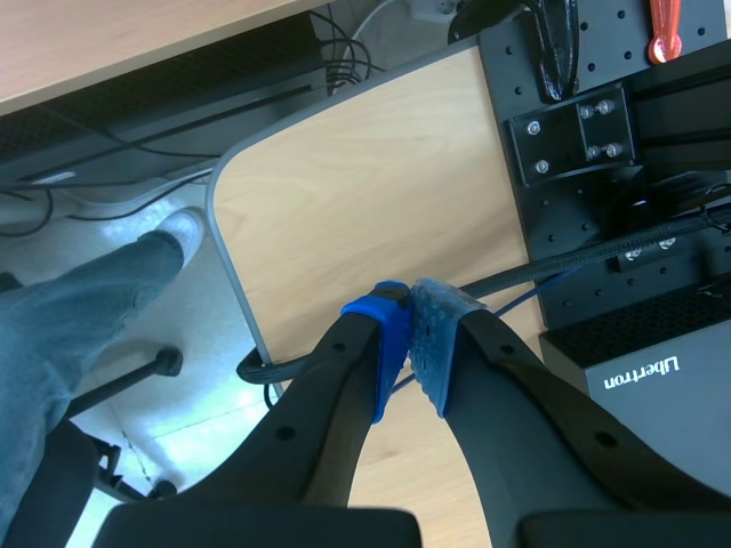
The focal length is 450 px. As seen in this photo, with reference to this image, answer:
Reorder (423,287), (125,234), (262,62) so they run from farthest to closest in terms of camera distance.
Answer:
1. (125,234)
2. (262,62)
3. (423,287)

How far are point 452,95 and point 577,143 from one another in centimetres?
10.5

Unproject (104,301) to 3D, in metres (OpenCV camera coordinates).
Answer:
(-0.454, 0.033, 0.764)

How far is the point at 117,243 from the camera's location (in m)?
1.08

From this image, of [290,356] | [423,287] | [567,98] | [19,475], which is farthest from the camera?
[19,475]

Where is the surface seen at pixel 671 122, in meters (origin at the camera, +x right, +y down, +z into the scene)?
(0.185, -0.098, 0.272)

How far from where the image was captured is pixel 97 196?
1047 millimetres

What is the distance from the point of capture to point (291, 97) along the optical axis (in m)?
0.59

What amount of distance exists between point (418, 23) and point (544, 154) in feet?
2.80

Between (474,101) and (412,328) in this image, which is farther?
(474,101)

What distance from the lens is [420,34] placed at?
104.6 cm

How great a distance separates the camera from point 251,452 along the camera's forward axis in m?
0.06

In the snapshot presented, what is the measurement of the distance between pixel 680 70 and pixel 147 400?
1231mm

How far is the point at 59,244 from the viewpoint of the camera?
106.4 centimetres

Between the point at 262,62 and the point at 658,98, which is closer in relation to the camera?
the point at 658,98

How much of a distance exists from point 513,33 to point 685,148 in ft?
0.51

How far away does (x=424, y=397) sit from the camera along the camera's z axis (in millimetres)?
410

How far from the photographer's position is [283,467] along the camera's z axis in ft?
0.20

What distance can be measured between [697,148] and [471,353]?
0.25 meters

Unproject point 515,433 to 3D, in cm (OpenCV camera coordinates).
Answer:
(2.5, 2.6, 7.8)

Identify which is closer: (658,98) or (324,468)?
(324,468)

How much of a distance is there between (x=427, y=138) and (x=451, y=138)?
20mm

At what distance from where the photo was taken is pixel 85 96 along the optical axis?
0.48 metres
